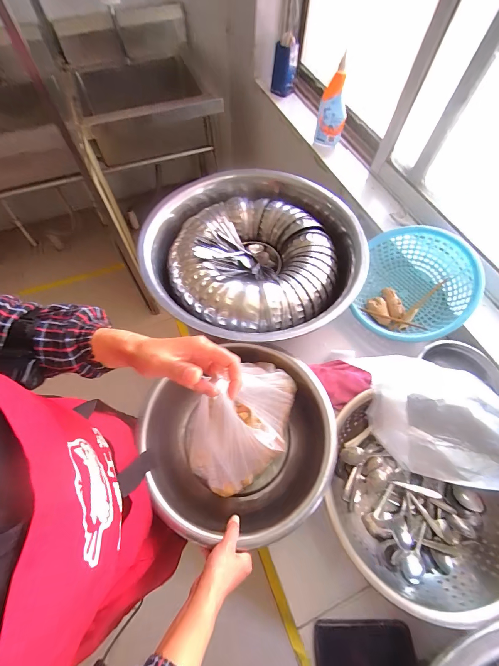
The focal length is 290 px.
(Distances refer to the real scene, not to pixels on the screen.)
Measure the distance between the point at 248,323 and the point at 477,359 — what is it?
22.24 inches

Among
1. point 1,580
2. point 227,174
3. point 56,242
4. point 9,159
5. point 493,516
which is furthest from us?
point 56,242

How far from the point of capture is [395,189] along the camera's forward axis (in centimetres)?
95.4

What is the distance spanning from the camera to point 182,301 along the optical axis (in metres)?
0.703

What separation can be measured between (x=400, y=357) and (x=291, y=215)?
1.514ft

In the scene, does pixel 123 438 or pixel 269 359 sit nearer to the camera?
pixel 123 438

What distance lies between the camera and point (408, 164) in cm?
89.4

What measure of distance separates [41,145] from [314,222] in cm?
122.8

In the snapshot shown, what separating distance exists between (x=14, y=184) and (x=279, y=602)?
2.098m

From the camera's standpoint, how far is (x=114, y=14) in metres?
1.224

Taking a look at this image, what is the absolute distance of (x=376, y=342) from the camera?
0.808 metres

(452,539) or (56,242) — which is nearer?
(452,539)

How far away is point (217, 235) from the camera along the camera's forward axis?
76.8cm

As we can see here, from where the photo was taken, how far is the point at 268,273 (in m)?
0.736

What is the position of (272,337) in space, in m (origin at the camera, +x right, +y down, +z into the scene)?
(0.048, 0.008, 0.586)

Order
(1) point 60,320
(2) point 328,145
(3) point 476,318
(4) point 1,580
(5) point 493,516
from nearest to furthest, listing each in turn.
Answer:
(4) point 1,580
(1) point 60,320
(5) point 493,516
(3) point 476,318
(2) point 328,145

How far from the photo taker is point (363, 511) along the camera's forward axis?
60.2cm

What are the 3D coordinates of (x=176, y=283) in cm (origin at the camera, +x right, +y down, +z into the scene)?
(-17.9, -12.3, 70.7)

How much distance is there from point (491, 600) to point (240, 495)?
1.435 feet

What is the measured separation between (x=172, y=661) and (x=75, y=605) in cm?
20.0

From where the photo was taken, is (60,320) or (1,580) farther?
(60,320)

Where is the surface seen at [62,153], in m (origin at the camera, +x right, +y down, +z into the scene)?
(-0.785, -0.754, 1.206)

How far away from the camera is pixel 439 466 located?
1.909ft
